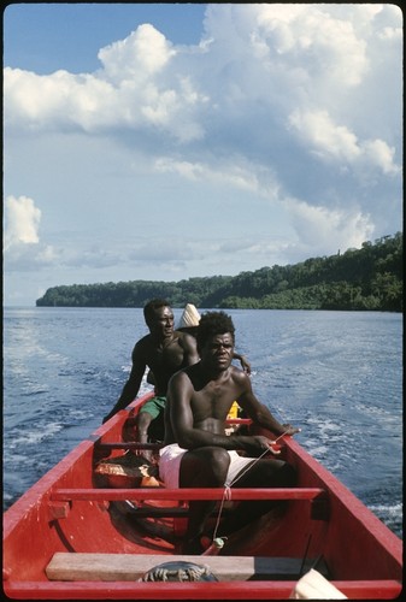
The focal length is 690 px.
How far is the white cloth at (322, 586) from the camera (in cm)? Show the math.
Endpoints: (293, 596), (347, 598)
True size ~ 16.7 cm
Size in the image = sqrt((347 - 293)**2 + (598 - 596)**2) = 54 px
Depth = focal length * true size / size in the image = 690 * 16.7 / 54 = 213.4 cm
